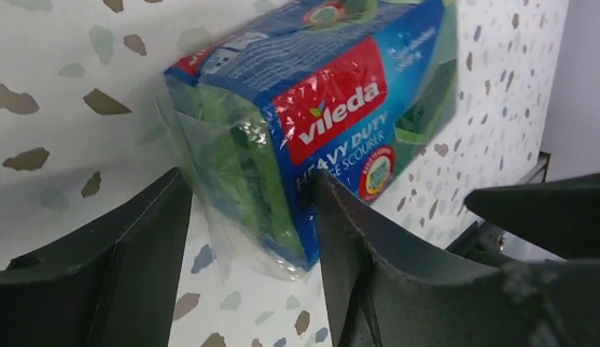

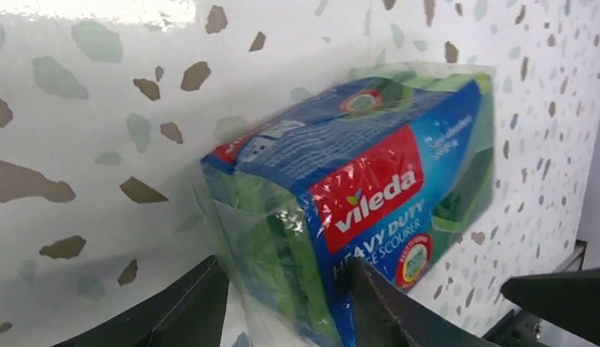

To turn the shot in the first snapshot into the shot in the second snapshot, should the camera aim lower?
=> No
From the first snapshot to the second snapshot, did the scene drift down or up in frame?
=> Down
